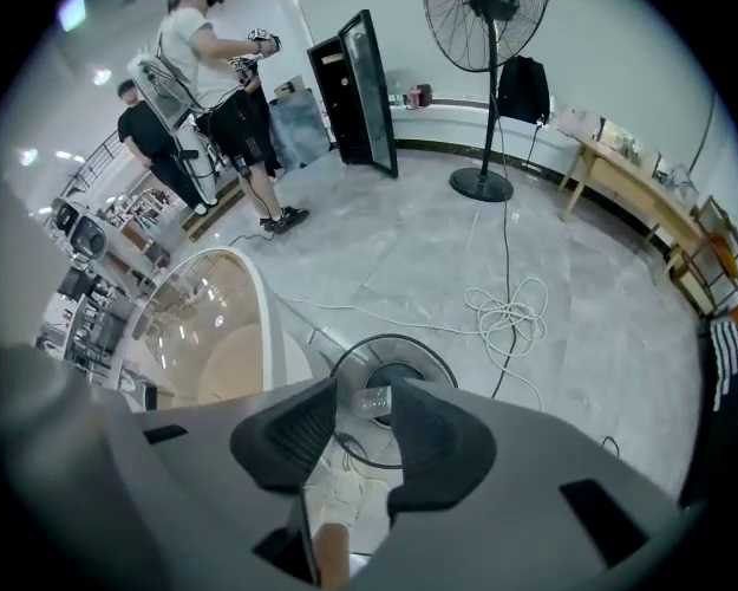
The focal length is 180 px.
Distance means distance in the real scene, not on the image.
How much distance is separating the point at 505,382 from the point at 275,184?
7.619ft

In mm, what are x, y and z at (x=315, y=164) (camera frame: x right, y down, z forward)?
(-572, -1402, 1584)

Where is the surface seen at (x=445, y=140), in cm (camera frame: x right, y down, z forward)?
(62.9, -125.4, 107.4)

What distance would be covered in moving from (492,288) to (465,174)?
0.816m

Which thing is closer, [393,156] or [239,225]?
[393,156]

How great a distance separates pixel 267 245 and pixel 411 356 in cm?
105.8

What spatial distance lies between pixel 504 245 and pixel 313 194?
1.299 meters

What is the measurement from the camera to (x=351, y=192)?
3.597 ft

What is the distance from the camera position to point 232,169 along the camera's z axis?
1962 mm

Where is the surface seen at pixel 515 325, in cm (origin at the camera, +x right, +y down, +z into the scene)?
(49.1, 10.6, 49.3)

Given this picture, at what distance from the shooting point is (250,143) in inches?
23.57

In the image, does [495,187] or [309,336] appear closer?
[309,336]

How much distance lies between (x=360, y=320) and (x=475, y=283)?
0.451 meters

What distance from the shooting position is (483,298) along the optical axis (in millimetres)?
569

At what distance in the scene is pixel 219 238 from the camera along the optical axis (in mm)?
1317

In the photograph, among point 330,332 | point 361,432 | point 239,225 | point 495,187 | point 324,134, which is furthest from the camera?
point 324,134

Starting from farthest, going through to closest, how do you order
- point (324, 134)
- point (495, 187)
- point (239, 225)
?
point (324, 134)
point (239, 225)
point (495, 187)

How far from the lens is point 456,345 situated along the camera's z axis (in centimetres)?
52.2

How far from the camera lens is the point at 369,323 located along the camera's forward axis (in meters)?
0.626

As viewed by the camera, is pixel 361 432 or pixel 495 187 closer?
pixel 361 432

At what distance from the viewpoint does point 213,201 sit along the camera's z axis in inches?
61.88

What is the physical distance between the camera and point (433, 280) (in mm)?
649

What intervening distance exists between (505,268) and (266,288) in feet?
2.591
